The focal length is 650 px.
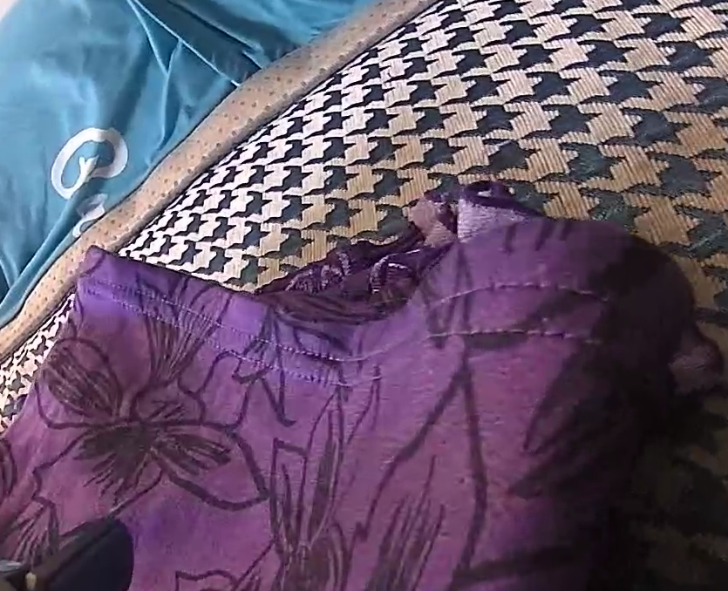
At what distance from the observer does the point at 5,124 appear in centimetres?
41.2

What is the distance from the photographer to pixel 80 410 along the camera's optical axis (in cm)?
19.4

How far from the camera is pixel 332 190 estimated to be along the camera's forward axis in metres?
0.276

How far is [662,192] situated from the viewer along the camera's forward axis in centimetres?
17.3

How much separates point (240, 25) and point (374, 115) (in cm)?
13.4

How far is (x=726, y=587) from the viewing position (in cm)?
11.0

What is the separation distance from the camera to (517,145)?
8.62 inches

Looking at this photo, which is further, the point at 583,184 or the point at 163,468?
the point at 583,184

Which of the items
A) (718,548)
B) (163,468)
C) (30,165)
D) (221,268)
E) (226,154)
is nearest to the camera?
(718,548)

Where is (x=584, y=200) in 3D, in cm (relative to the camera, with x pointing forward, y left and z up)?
(18.9, -6.7, 3.0)

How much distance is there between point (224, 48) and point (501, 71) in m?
0.190

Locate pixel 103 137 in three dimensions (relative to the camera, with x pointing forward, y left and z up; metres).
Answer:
(0.404, 0.171, 0.110)

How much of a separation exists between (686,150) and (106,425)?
194mm

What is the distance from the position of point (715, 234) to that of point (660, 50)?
3.17 inches

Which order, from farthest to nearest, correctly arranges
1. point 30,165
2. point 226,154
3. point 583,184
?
point 30,165
point 226,154
point 583,184

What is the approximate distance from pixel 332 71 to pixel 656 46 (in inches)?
7.26

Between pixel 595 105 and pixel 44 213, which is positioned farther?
pixel 44 213

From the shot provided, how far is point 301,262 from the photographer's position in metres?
0.264

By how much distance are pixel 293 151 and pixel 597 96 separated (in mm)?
160

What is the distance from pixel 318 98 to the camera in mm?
333

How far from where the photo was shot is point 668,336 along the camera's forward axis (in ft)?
0.379

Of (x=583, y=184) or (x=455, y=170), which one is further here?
(x=455, y=170)

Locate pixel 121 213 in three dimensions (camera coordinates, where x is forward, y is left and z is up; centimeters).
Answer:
(41.8, 16.2, 5.9)
